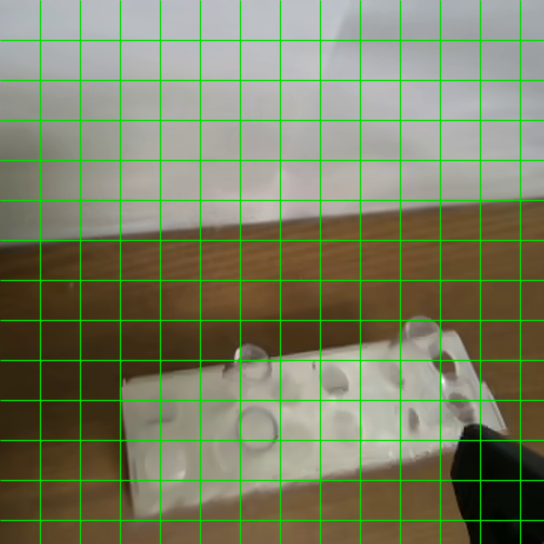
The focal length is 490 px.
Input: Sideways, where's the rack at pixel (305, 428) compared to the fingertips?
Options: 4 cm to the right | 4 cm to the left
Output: 4 cm to the right
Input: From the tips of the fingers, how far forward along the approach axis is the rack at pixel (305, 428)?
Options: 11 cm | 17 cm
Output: 11 cm
